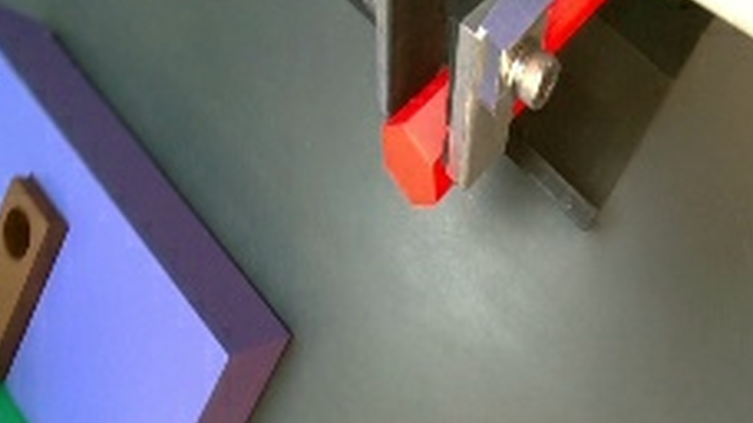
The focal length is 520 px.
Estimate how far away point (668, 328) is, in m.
0.21
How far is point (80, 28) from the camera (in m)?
0.32
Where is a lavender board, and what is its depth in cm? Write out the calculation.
Pixel: (140, 368)
Edges: (31, 327), (282, 327)
Size in the image = 282 - 31 = 251 px
Actual size: about 12.3 cm
Depth = focal length * actual size / size in the image = 520 * 12.3 / 251 = 25.5 cm
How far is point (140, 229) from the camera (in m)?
0.24
